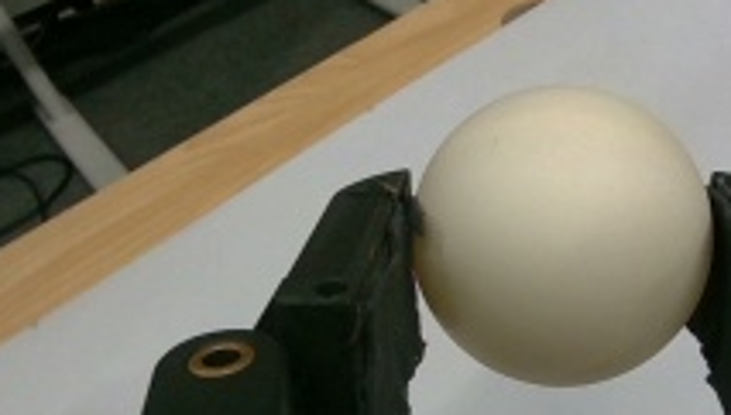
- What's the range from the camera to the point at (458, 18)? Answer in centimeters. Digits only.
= 52.6
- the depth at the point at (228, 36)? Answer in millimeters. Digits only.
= 1881
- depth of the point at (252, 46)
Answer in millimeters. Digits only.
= 1822
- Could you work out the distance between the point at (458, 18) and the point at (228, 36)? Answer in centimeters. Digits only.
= 143.8
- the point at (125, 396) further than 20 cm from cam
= yes
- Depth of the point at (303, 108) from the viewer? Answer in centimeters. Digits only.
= 48.8
